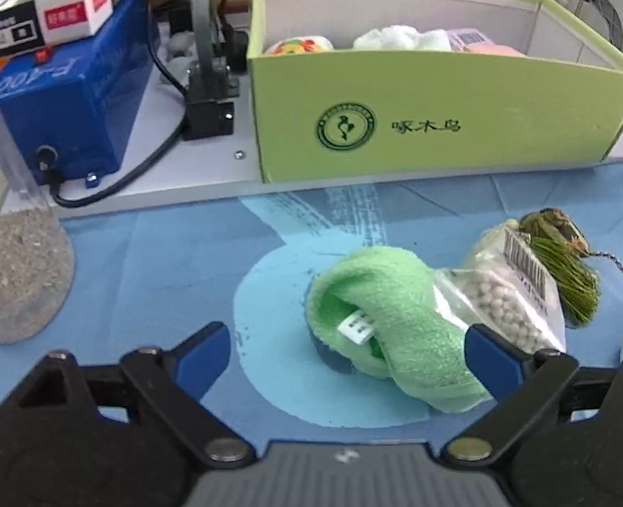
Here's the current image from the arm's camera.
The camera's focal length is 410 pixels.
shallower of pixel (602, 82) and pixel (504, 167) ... Pixel (602, 82).
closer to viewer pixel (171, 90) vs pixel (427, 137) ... Pixel (427, 137).
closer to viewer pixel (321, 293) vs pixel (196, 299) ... Pixel (321, 293).
